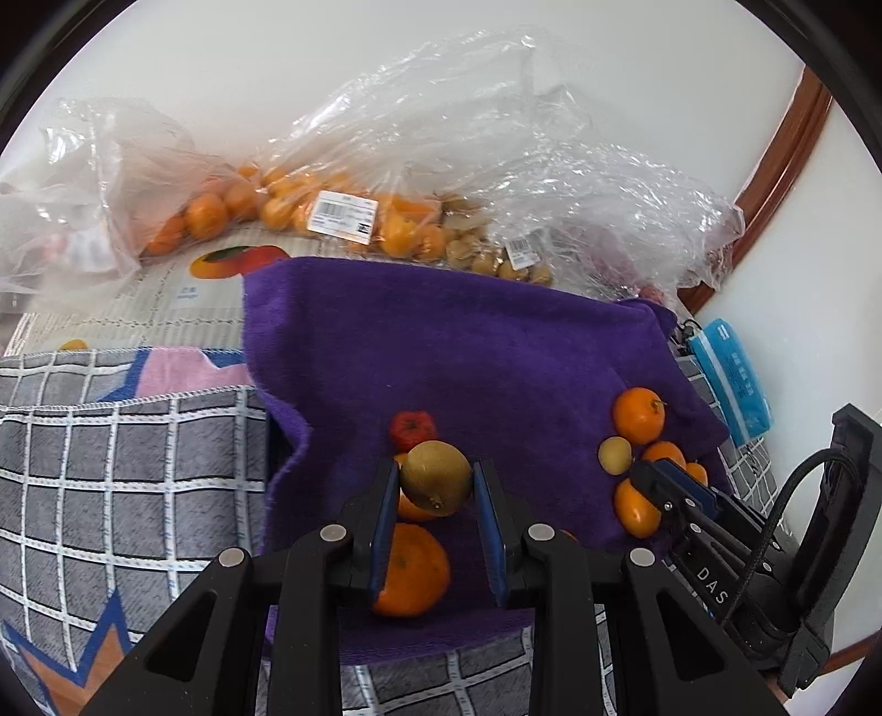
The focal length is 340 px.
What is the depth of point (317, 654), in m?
0.040
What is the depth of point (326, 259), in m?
0.189
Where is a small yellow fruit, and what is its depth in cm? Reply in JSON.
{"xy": [614, 454], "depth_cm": 20.1}
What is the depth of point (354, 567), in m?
0.069
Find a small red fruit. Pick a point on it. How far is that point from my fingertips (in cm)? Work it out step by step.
Where the fingertips would meet: pixel (434, 470), depth ~ 13.1 cm
Small red fruit: pixel (412, 429), depth ~ 16.1 cm
Forward = object depth - fingertip depth = 16.1 - 13.1 = 3.0 cm
Right of the fingertips ~ -1.1 cm
Down from the fingertips ~ -1.2 cm
Straight-line distance = sqrt(forward**2 + right**2 + down**2) = sqrt(3.0**2 + (-1.1)**2 + (-1.2)**2) = 3.4 cm
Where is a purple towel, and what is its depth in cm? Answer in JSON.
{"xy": [468, 352], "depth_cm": 22.7}
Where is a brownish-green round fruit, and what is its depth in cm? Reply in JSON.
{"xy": [435, 485], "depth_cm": 11.0}
